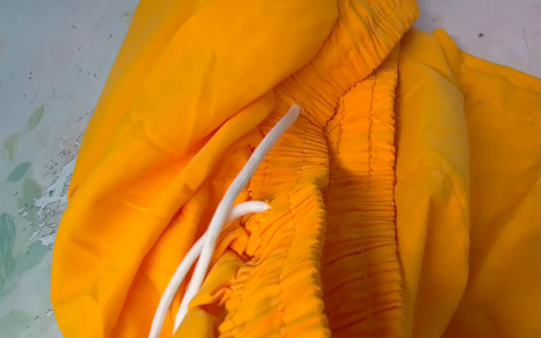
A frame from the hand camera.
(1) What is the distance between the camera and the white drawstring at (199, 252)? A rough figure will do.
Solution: 0.15m from the camera.
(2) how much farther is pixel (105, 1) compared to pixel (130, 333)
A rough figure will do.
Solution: Something like 0.24m.
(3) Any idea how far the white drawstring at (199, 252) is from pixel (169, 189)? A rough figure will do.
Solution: About 0.03m.
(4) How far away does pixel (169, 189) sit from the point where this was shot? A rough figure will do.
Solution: That's 0.17m.
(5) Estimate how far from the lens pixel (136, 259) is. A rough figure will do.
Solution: Somewhere near 0.17m.
